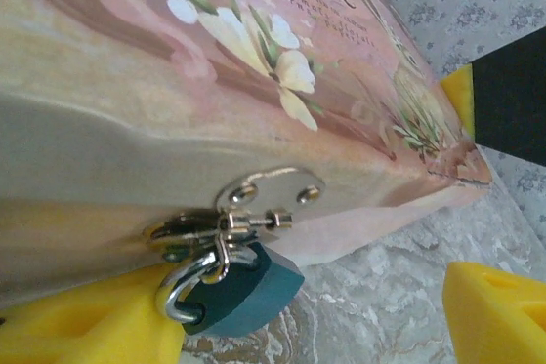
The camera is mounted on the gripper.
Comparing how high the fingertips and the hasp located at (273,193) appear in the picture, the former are lower.
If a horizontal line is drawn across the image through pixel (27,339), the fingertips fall above it.
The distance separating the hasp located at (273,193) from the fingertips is 3.5 cm.
